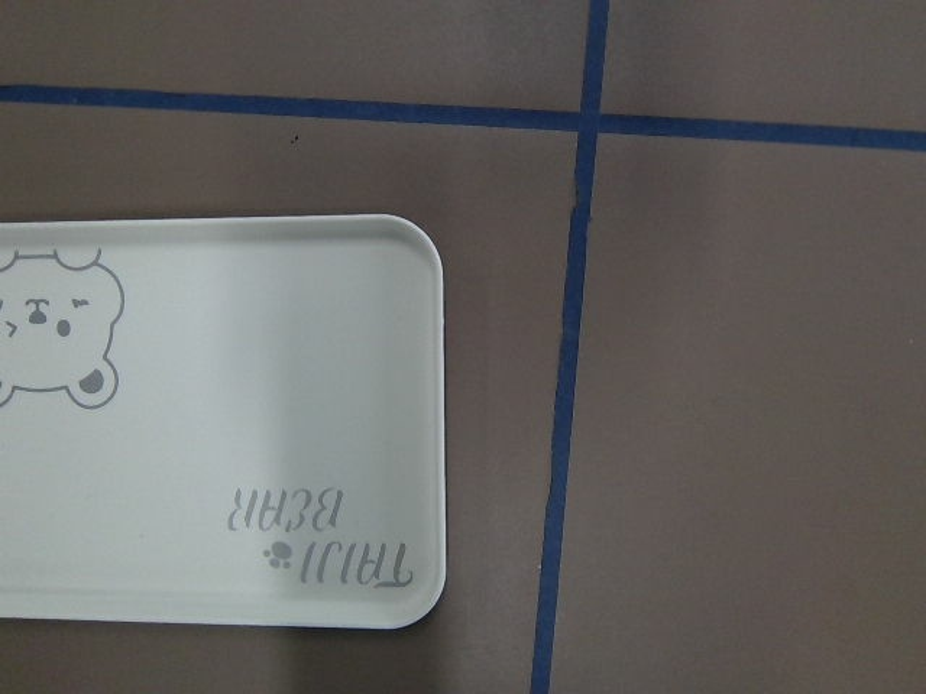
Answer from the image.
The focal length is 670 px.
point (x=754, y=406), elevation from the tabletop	0.0 cm.
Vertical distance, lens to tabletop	36.5 cm.
